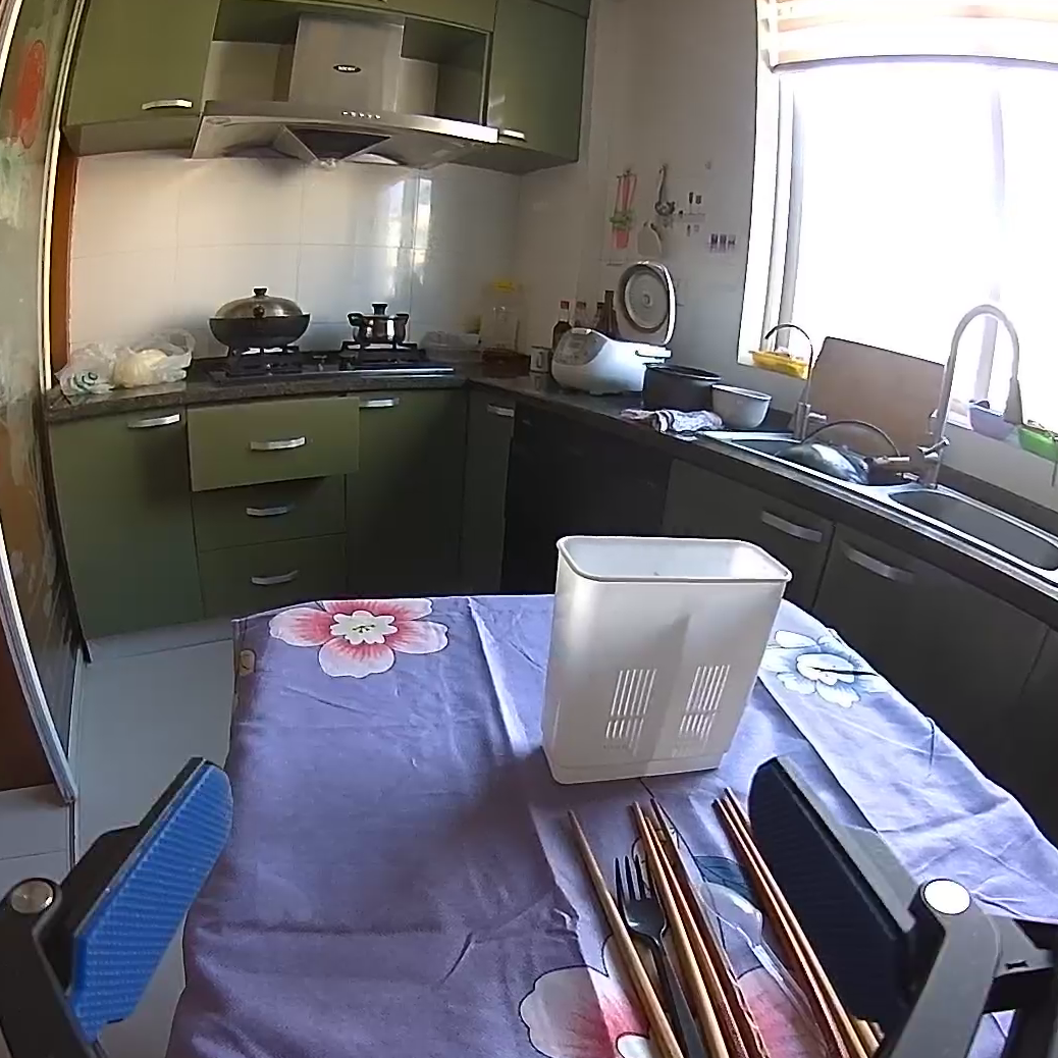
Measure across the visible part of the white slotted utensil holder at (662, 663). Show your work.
Physical size: about 16.6 cm
Opposite edges: (659, 776), (671, 538)
Size in pixels = sqrt((671 - 659)^2 + (776 - 538)^2) = 238 px
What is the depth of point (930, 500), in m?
1.065
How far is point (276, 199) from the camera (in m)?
1.847
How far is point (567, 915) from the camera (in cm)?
31.4
